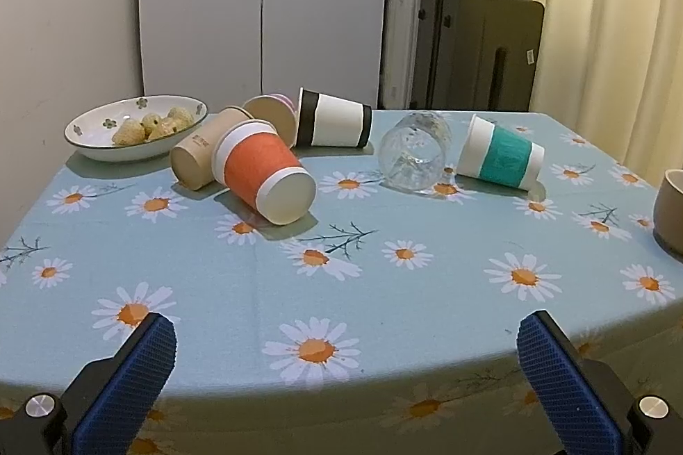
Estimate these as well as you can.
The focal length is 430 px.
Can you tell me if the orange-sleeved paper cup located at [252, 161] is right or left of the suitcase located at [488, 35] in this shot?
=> left
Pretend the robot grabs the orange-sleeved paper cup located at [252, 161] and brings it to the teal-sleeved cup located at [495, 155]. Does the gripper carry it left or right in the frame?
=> right
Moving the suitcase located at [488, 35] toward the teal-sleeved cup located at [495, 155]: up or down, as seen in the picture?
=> down
